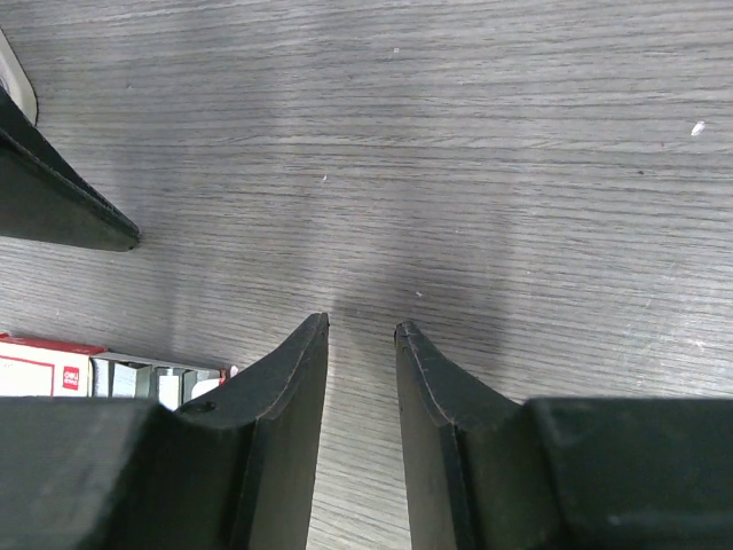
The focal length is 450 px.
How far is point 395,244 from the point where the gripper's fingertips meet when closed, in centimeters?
3.1

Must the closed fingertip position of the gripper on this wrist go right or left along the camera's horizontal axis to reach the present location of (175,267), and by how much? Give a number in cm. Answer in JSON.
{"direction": "left", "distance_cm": 7.7}

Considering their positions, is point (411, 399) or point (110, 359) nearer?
point (411, 399)

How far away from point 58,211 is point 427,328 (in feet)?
0.43

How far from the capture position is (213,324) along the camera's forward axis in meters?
0.18

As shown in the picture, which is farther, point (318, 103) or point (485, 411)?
point (318, 103)

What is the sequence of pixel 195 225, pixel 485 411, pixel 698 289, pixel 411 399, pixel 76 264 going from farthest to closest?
1. pixel 76 264
2. pixel 195 225
3. pixel 698 289
4. pixel 411 399
5. pixel 485 411

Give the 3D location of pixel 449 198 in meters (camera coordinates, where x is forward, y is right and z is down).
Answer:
(0.146, 0.026, -0.025)

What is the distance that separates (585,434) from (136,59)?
0.721 feet

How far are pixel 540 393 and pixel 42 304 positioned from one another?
0.738ft

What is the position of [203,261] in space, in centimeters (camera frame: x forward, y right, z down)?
(18.1, -6.7, -0.5)

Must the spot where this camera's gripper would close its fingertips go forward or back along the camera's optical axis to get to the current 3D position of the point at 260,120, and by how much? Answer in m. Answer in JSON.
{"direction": "forward", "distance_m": 0.020}

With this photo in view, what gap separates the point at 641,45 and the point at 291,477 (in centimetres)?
14.4

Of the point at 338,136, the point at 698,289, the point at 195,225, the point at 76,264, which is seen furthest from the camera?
the point at 76,264

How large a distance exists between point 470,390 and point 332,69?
0.406ft

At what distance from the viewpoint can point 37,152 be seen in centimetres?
13.6

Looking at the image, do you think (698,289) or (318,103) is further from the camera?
(318,103)

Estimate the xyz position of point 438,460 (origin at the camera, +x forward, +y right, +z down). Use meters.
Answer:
(0.061, 0.009, 0.025)

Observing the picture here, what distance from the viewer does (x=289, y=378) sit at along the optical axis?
0.301 feet

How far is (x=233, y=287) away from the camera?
17.6 centimetres

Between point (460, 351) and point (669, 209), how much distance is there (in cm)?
7.3

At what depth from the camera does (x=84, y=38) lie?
0.20m

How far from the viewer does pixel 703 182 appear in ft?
0.40

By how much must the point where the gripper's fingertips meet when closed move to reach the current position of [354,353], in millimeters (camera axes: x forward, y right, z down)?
(10, -2, 10)

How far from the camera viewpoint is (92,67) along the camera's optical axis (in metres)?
0.20

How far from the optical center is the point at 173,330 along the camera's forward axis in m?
0.19

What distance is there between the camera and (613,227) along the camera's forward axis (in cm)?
13.0
